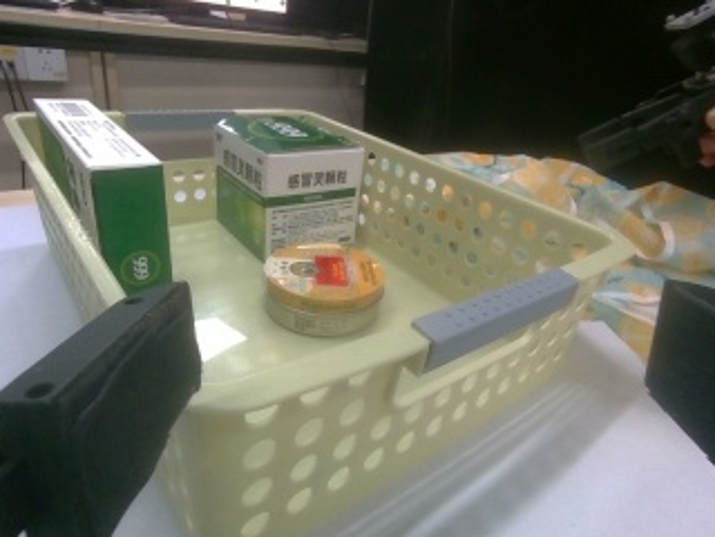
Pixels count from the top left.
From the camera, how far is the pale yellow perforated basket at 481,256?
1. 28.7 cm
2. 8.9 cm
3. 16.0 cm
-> 1. 28.7 cm
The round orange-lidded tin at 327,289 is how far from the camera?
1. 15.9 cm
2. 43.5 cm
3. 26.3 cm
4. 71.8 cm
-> 3. 26.3 cm
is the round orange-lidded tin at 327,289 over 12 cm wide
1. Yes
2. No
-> 2. No
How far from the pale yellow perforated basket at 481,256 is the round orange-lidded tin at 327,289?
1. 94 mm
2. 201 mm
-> 1. 94 mm
